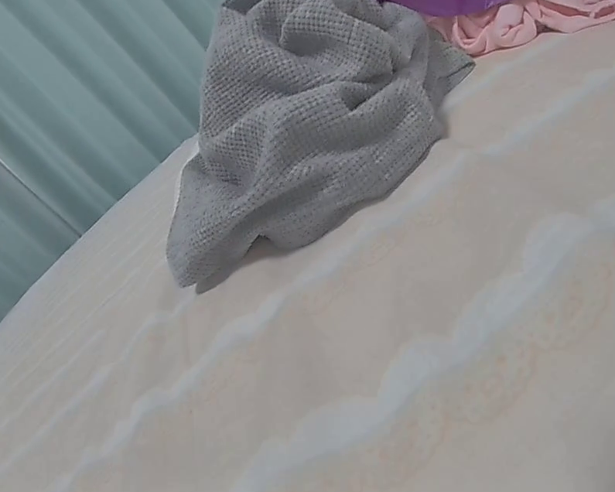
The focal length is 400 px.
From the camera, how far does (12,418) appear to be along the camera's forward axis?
305mm

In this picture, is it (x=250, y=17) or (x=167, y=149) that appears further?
(x=167, y=149)

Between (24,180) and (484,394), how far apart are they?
168.2 cm

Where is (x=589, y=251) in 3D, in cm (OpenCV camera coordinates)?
(8.3, -0.3, 10.7)

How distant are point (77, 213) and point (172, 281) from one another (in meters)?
1.391

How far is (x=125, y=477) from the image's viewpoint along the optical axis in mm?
143

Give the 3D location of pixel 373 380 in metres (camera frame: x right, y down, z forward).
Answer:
(0.020, 0.039, 0.115)

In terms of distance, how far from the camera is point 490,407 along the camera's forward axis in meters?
0.088

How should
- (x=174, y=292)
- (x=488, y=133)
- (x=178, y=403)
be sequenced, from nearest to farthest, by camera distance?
(x=178, y=403)
(x=488, y=133)
(x=174, y=292)

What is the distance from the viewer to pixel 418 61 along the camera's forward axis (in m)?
0.256

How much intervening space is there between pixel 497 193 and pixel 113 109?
4.705ft

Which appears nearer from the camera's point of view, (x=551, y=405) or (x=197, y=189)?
(x=551, y=405)

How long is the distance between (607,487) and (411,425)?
50 millimetres

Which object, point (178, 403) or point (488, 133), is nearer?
point (178, 403)

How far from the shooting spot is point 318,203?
0.190 m

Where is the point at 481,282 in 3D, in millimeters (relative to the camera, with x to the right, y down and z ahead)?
(55, 10, 121)

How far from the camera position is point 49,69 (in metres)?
1.206

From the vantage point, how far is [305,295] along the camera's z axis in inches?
6.66

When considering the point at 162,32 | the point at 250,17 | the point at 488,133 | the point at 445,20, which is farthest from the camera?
the point at 162,32

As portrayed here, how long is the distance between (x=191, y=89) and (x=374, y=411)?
4.644ft

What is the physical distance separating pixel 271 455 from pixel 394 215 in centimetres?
11.4

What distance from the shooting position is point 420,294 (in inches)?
5.22

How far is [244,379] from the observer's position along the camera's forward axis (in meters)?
0.149
